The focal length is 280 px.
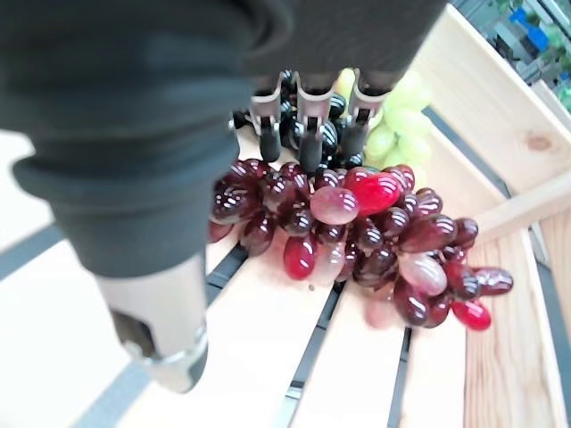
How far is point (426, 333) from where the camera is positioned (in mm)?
239

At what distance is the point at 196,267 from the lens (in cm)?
6.5

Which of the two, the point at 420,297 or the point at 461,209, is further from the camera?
the point at 461,209

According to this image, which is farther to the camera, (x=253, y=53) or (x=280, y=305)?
(x=280, y=305)

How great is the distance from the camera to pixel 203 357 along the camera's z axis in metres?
0.085

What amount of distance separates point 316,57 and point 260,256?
0.466 ft

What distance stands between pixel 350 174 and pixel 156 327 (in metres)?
0.160

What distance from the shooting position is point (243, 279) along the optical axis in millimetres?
184

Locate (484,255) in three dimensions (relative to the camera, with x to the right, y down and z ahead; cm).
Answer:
(24.9, 3.3, 33.2)

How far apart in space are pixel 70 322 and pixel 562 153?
0.423 metres

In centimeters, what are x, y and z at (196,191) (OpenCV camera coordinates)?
(-1.5, -0.7, 5.4)

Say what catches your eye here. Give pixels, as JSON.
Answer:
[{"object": "red grapes", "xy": [376, 240]}]

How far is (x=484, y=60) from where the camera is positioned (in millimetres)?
253

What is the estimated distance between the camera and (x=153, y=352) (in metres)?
0.072

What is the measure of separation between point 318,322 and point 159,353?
0.142m

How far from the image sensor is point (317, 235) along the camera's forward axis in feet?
0.609

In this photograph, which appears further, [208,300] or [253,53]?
[208,300]

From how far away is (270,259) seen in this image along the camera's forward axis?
0.656 feet
